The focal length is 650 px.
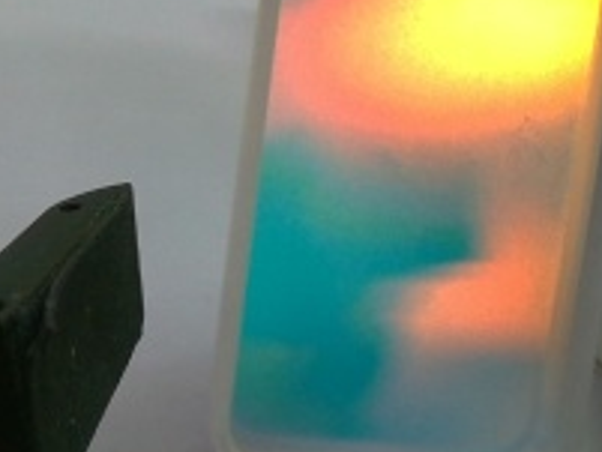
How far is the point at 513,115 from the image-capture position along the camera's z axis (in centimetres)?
12.8

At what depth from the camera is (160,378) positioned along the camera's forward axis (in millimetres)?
167

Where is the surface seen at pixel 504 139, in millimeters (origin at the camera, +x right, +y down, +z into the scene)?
(41, -17, 129)

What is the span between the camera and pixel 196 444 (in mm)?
160

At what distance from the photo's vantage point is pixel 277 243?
5.14 inches

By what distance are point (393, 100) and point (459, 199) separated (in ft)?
0.079

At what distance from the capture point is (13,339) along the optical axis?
64 mm

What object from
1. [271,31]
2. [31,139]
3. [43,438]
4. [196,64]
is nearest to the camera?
[43,438]

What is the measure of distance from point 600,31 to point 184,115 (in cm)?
16.4

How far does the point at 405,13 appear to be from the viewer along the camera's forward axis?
125 millimetres

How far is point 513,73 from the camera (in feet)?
0.417

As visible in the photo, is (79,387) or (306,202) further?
(306,202)

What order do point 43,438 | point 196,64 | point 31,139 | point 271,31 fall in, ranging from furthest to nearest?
point 196,64
point 31,139
point 271,31
point 43,438

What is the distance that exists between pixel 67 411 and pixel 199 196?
0.152m

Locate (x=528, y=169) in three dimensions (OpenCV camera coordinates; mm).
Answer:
(46, -12, 130)

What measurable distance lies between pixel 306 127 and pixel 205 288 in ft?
0.277

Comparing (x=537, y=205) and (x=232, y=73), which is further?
(x=232, y=73)

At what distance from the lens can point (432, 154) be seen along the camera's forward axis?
129mm

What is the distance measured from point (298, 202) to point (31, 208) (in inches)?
3.70

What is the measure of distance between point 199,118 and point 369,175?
14.1 centimetres

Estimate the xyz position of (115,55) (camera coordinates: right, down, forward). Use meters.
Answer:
(-0.073, -0.068, 0.258)

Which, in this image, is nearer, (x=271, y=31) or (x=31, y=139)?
(x=271, y=31)

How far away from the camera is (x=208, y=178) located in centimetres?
23.3
